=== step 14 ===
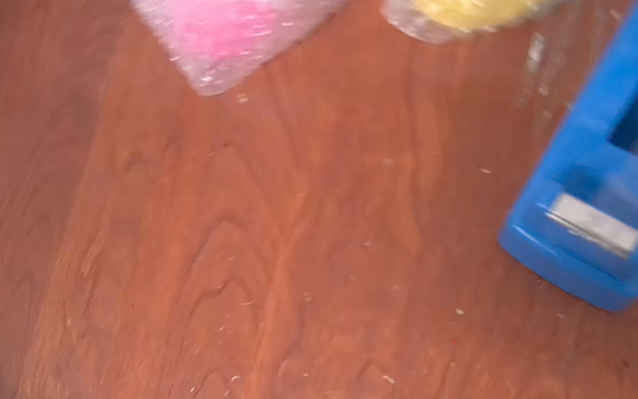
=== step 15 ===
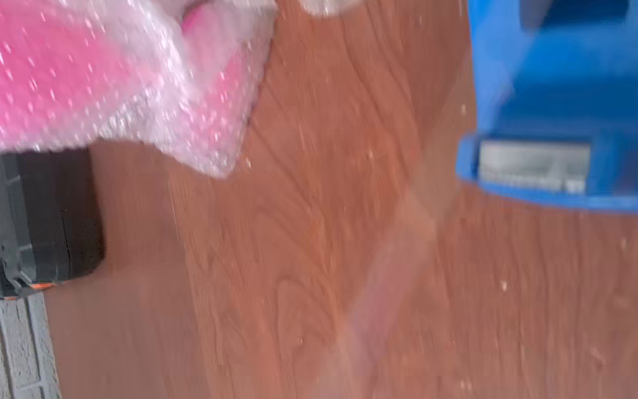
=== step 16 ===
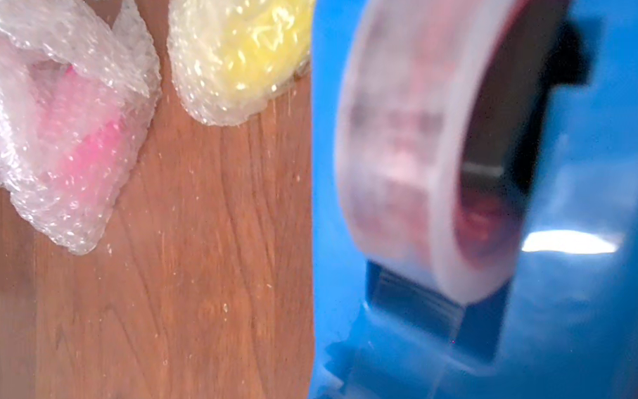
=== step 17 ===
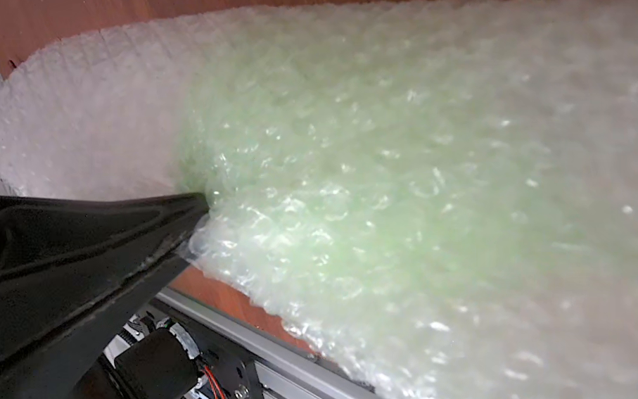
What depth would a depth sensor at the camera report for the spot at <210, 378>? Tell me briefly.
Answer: Depth: 403 mm.
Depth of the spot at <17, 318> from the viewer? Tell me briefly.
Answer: Around 119 mm.
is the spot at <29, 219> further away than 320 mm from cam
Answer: no
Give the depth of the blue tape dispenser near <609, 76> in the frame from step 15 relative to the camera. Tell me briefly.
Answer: Around 117 mm.
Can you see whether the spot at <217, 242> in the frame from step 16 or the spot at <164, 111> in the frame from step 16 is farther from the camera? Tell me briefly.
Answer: The spot at <164, 111> in the frame from step 16 is the more distant one.
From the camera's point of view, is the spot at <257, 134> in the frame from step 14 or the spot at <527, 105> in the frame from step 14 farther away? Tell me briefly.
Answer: The spot at <257, 134> in the frame from step 14 is deeper.
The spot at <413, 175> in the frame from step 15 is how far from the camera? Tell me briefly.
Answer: 190 mm.
